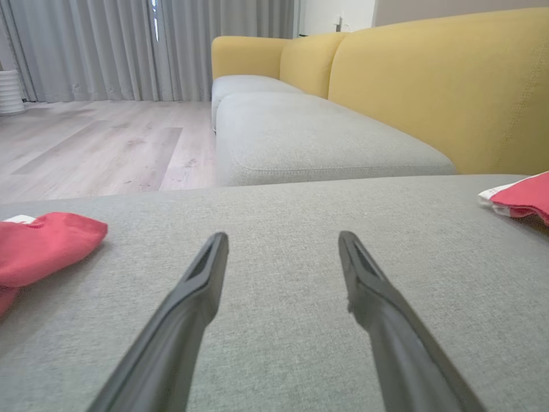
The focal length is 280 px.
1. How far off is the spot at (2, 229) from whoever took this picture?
18.0 cm
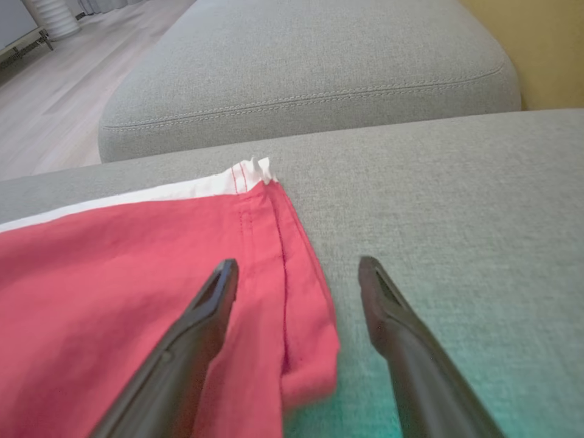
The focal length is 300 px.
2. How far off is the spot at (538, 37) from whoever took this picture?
33.9 cm
